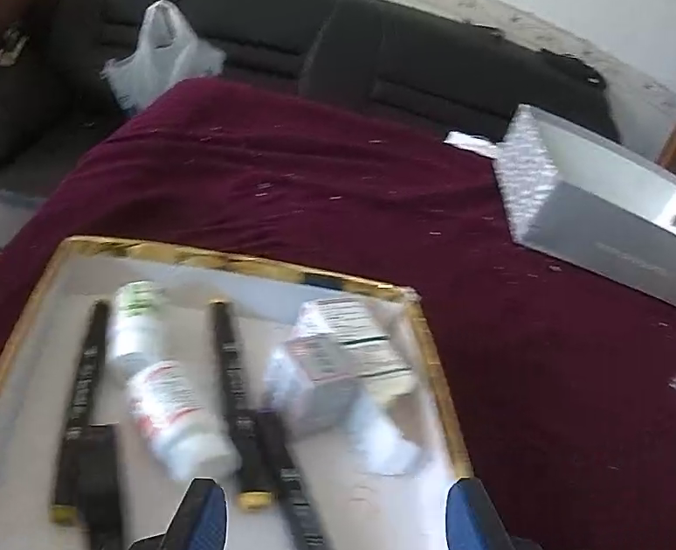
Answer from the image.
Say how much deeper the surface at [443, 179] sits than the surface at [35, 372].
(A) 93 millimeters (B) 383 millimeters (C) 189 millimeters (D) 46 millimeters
B
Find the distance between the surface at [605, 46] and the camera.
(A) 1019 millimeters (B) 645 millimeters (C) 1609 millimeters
C
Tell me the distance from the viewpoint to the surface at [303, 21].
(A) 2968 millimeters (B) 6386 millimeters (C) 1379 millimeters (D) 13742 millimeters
C
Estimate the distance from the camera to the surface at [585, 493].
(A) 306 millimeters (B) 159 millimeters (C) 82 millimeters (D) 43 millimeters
A
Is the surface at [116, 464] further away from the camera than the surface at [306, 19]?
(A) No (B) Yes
A
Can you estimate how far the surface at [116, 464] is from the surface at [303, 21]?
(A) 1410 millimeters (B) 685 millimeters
A
